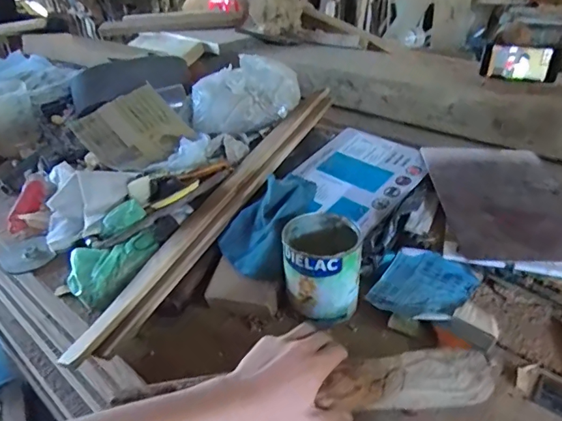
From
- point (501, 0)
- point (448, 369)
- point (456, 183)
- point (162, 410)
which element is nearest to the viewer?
point (162, 410)

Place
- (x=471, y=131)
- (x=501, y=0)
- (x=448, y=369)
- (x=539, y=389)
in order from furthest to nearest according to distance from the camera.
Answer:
(x=501, y=0) > (x=471, y=131) > (x=539, y=389) > (x=448, y=369)

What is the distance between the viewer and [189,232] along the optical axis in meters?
0.674

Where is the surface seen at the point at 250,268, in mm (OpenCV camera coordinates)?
(-40, 77, 586)

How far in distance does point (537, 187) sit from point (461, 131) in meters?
0.433

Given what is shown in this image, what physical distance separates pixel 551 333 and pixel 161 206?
0.591 meters

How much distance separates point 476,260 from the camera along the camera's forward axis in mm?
571

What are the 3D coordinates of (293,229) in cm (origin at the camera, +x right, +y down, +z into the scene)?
(1.7, 2.5, 59.0)

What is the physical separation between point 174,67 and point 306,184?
68.8 cm

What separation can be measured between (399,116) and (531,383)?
0.820 m

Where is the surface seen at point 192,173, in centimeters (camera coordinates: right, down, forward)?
(-16.2, -6.8, 80.0)

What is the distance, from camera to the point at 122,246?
667 millimetres

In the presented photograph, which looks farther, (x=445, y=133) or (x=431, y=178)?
(x=445, y=133)

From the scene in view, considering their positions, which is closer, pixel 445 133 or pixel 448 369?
pixel 448 369

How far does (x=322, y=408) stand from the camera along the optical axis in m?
0.418

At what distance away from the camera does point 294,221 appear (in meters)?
0.587

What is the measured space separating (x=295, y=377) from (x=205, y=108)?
2.351ft

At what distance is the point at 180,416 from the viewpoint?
1.200 ft

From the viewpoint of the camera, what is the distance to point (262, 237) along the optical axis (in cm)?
61.3

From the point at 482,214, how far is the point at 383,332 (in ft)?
0.764

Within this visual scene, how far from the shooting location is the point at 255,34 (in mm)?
1635

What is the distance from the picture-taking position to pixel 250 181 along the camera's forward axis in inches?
30.05

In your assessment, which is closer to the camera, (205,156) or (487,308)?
(487,308)
